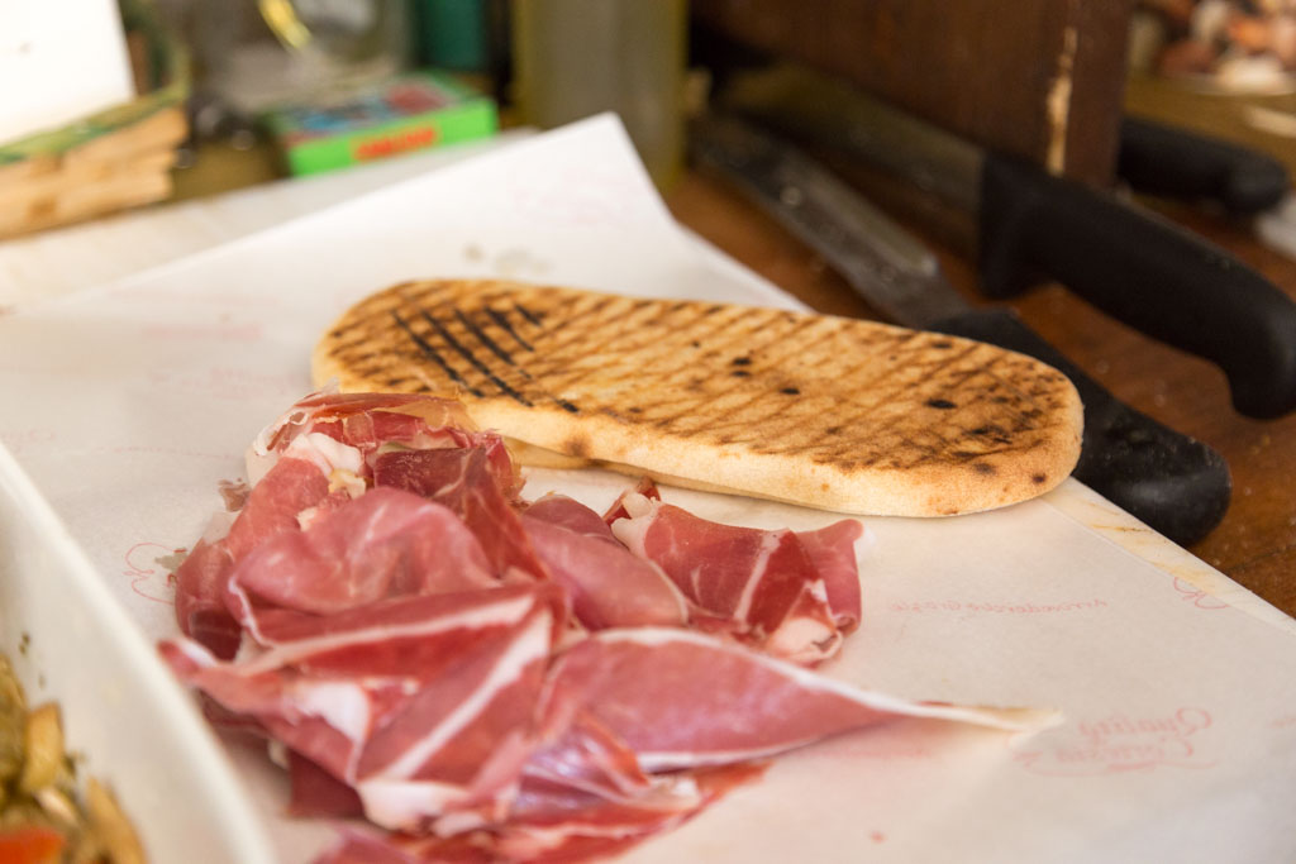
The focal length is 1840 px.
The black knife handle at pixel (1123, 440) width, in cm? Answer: 2.8 centimetres
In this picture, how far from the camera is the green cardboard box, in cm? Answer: 83.8 centimetres
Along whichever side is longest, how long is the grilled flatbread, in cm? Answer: 24.5 centimetres
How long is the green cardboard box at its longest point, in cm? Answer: 10.0 centimetres
